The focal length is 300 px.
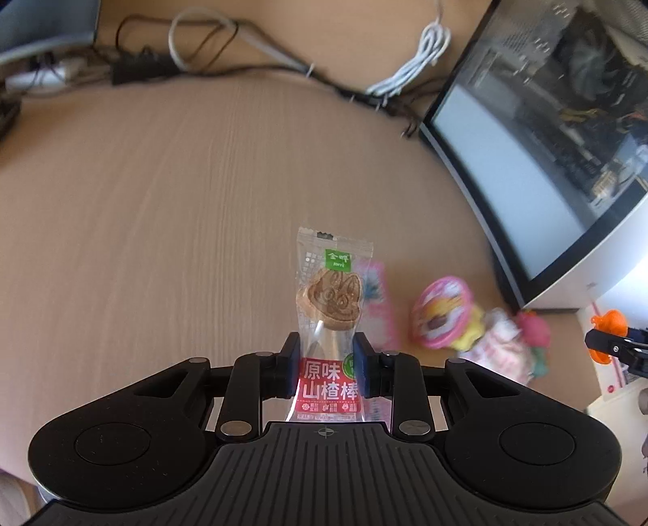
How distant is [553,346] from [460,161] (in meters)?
0.256

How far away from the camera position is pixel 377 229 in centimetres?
27.6

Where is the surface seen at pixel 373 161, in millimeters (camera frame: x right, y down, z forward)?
(58, -135, 347)

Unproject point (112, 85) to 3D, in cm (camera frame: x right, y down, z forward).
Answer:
(-30.7, -26.9, 28.5)

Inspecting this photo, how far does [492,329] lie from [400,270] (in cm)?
9.5

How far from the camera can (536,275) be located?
232 millimetres

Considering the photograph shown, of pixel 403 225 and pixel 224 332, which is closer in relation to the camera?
pixel 224 332

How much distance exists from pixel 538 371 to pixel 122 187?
1.288ft

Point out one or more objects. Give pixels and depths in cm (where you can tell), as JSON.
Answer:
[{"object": "flat pink packet", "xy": [381, 300]}, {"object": "red label", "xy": [329, 386]}, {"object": "wooden desk", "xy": [163, 203], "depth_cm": 21.0}, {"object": "pink round cup", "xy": [444, 310], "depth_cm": 17.9}, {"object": "glass-sided computer case", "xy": [546, 141]}]

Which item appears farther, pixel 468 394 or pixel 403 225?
pixel 403 225

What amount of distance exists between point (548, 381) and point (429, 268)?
0.190 m

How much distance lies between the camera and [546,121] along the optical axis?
0.208 m

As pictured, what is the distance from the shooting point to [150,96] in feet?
0.954

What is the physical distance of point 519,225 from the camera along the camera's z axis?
255 millimetres

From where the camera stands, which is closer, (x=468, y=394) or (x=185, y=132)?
(x=468, y=394)

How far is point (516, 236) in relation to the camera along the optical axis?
25.8 cm

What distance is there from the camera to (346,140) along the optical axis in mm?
358

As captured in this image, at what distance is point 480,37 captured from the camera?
0.264 meters
